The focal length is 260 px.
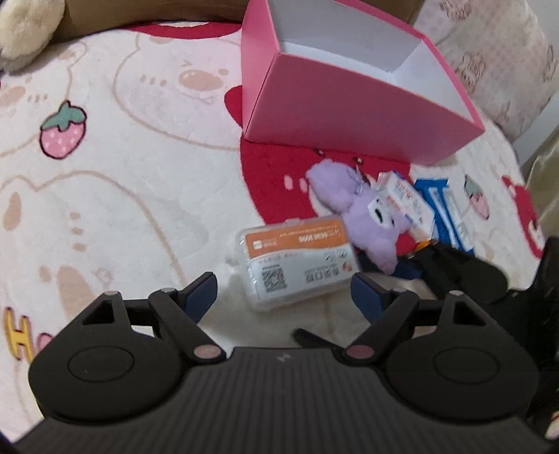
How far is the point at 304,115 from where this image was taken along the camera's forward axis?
0.702 ft

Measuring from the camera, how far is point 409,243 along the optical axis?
0.864 ft

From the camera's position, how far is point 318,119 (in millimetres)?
221

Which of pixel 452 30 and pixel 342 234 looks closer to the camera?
pixel 342 234

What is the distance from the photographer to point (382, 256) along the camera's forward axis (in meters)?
0.192

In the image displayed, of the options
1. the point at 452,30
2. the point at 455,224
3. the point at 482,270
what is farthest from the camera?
the point at 452,30

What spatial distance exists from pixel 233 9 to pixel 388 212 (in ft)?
1.152

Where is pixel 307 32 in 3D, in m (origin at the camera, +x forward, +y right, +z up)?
(0.313, 0.036, 0.271)

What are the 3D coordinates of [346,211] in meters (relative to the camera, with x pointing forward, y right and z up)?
(0.211, 0.051, 0.005)

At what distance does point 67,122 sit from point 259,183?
0.217 meters

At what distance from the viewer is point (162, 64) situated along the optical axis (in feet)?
0.822

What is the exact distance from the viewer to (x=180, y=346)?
6.0cm

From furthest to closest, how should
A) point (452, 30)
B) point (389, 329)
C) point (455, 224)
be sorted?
point (452, 30)
point (455, 224)
point (389, 329)

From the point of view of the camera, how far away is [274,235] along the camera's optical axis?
0.186 meters

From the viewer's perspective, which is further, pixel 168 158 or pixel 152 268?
pixel 168 158

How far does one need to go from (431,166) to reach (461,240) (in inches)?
4.81

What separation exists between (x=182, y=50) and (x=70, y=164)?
0.652 ft

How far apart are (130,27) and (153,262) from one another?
1.125ft

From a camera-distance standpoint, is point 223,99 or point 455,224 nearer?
point 223,99

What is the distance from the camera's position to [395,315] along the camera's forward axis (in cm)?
7.9

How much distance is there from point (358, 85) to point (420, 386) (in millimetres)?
200

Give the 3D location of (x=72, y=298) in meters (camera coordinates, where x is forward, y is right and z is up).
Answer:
(0.139, -0.155, -0.059)

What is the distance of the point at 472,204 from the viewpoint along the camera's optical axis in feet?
1.134
